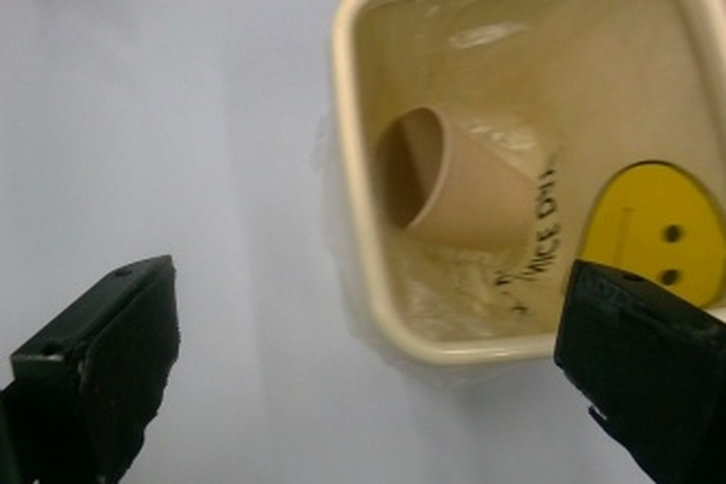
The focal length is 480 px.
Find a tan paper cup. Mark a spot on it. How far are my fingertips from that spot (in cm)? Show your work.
Where the fingertips would meet: pixel (357, 288), depth ≈ 11.2 cm
Tan paper cup: pixel (456, 195), depth ≈ 24.0 cm
Ahead = object depth - fingertip depth = 24.0 - 11.2 = 12.8 cm
Right of the fingertips ≈ 6.1 cm
Down from the fingertips ≈ -4.0 cm
Total distance = sqrt(ahead^2 + right^2 + down^2) = sqrt(12.8^2 + 6.1^2 + (-4.0)^2) = 14.7 cm
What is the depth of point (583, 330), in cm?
8.5
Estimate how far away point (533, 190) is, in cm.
28.4
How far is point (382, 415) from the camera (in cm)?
31.0
